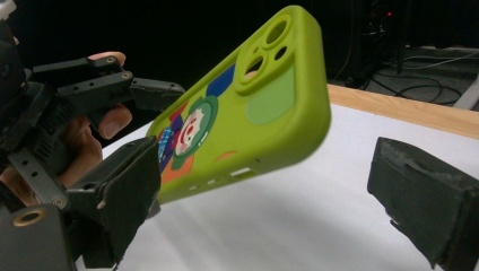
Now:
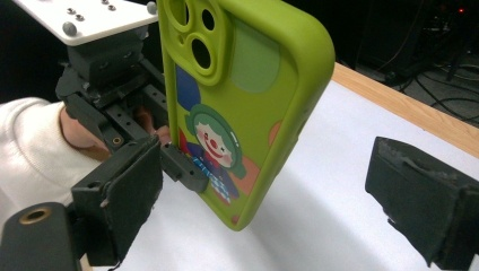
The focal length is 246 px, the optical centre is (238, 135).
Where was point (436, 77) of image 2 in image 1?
[389, 73]
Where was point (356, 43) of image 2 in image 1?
hidden
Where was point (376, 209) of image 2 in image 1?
[347, 200]
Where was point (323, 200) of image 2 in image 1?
[294, 205]
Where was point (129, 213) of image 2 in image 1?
on the gripper
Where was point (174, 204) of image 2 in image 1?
[141, 252]
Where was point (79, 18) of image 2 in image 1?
out of view
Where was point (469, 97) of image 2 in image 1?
[422, 84]
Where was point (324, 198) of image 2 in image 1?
[295, 203]
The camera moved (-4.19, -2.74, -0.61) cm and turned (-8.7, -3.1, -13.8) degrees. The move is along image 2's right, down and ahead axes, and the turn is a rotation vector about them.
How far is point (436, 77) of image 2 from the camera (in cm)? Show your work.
Match in image 1: (389, 73)
Lens distortion: small
Without the rotation = (389, 73) rotated by (8.7, 3.1, 13.8) degrees = (431, 72)
Parallax in x = 431 - 436 = -5 px, too small to triangulate
Depth ≈ 157.1 cm
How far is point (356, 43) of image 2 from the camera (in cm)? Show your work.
Match in image 1: hidden, so can't triangulate
Depth ≈ 141.4 cm
